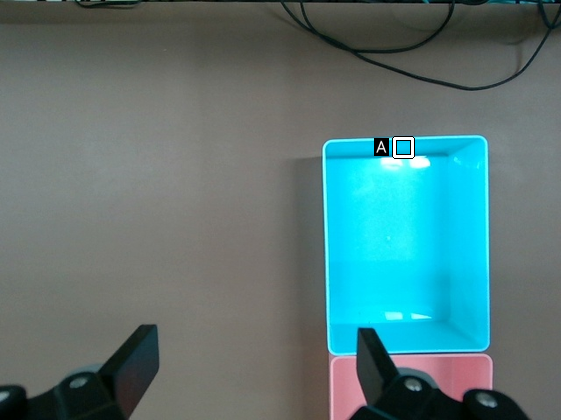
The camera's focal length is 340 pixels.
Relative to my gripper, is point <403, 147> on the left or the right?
Right.

